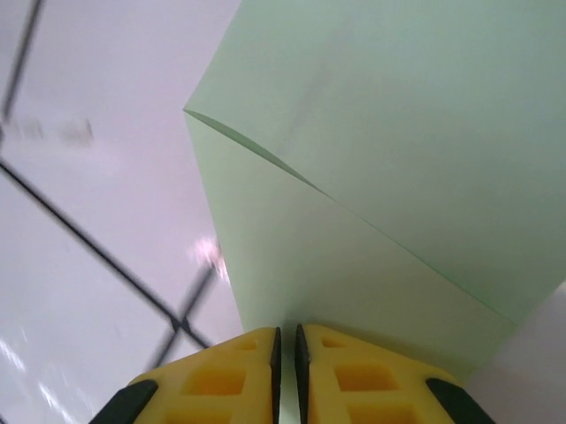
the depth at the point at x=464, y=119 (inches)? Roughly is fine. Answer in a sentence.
Seen from the camera, the point at x=464, y=119 lies at a depth of 3 in.
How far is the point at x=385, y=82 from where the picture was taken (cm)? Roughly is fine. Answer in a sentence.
The z-distance from the camera to the point at x=385, y=82 is 8 cm.
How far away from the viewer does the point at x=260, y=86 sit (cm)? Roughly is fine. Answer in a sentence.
From where the picture was taken, the point at x=260, y=86 is about 9 cm away.
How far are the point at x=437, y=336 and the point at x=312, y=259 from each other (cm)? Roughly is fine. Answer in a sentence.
Taking depth into account, the point at x=437, y=336 and the point at x=312, y=259 are 3 cm apart.
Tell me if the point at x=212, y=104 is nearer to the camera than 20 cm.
Yes
